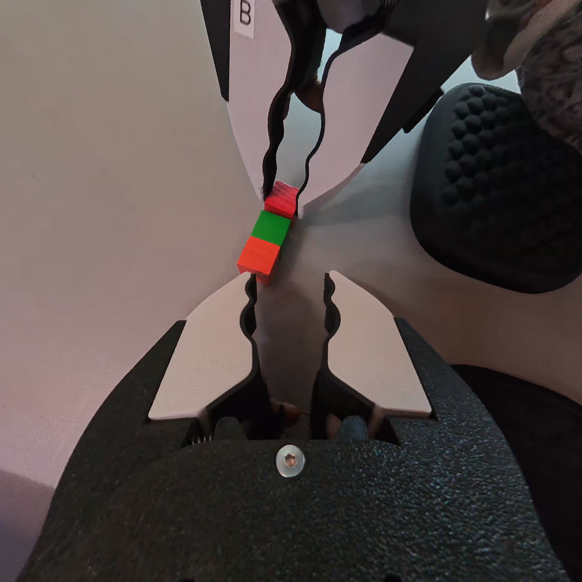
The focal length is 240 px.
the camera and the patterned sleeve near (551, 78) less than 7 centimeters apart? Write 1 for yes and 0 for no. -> 0
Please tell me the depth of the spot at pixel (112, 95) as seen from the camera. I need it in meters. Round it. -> About 0.20 meters.
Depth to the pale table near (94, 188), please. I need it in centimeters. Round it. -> About 17 centimeters.
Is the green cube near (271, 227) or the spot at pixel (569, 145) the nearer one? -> The green cube near (271, 227).
